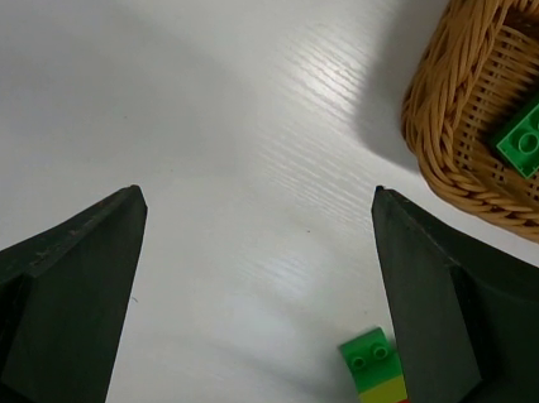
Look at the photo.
**Would telling the robot to swing its gripper rightward in the camera frame send it away from it or toward it, with respect to the yellow-green brick at <391, 392>?**
toward it

**To bring the yellow-green brick at <391, 392> and the gripper together by moving only the gripper, which way should it go in the camera view: right or left?**
right

